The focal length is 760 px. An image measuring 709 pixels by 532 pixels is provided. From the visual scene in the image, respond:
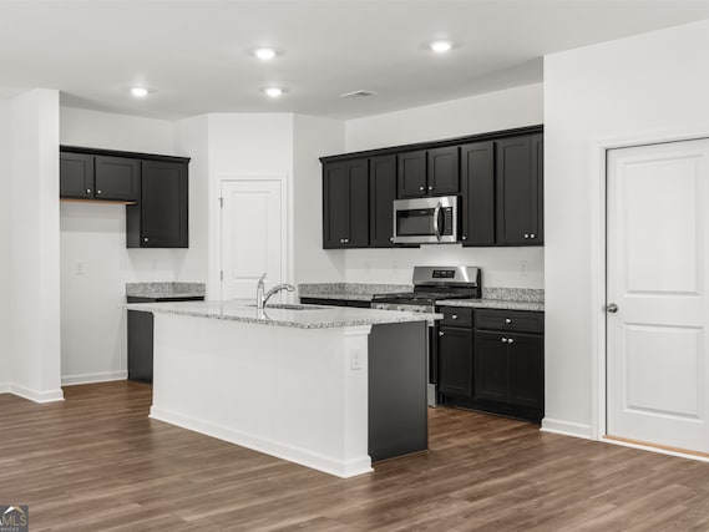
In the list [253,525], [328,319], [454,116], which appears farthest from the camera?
[454,116]

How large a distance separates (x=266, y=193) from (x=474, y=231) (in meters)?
2.34

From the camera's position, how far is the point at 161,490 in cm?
404

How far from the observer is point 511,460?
4.68m

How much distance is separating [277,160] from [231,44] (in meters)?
2.51

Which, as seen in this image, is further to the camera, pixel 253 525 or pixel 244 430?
pixel 244 430

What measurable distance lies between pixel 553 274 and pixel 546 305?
239mm

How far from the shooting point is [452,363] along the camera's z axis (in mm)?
6301

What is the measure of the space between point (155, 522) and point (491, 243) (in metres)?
3.81

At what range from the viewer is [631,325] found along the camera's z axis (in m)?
5.15

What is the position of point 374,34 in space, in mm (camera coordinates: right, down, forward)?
(134, -1554, 5083)

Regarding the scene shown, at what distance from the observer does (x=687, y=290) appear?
191 inches

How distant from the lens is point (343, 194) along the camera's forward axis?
778cm

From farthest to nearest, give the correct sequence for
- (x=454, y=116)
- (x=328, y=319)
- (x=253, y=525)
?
(x=454, y=116) → (x=328, y=319) → (x=253, y=525)

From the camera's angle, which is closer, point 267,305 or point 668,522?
point 668,522

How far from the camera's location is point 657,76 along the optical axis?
194 inches

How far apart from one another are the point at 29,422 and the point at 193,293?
247 cm

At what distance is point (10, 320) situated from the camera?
7.15 meters

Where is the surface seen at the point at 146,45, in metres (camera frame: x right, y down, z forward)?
(-1.46, -1.55, 5.32)

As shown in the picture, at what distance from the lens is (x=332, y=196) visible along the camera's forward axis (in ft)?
25.9

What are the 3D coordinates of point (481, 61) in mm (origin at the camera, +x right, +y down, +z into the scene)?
(963, -1549, 5751)

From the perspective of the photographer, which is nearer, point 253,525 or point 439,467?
point 253,525

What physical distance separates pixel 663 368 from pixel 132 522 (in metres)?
3.42
